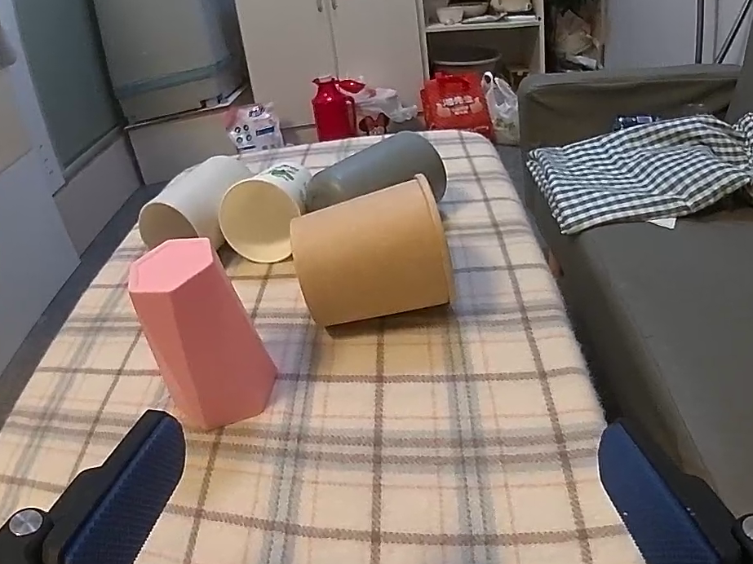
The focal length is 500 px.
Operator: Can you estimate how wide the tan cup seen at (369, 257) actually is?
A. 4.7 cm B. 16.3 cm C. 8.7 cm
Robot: C
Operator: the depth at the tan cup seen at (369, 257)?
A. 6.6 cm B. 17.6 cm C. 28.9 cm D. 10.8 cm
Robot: C
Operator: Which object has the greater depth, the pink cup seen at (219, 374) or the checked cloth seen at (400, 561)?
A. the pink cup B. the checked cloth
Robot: A
